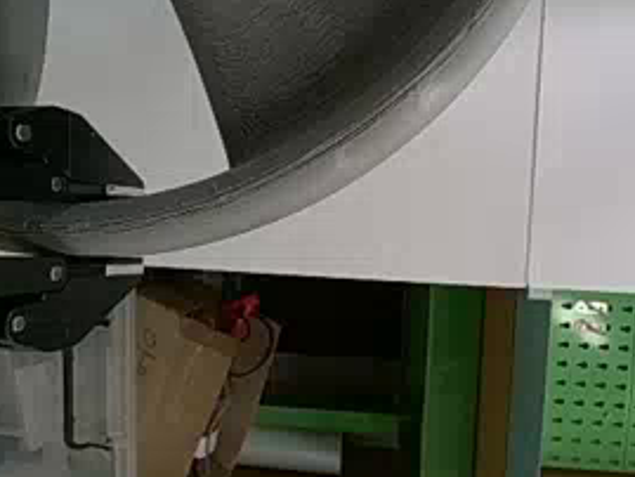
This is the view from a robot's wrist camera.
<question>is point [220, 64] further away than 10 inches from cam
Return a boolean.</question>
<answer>False</answer>
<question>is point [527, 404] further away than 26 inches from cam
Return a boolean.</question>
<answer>False</answer>
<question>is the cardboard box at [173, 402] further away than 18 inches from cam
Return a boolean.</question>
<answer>True</answer>
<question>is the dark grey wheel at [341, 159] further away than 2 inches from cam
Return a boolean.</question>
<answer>True</answer>
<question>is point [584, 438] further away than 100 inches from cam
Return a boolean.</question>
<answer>False</answer>
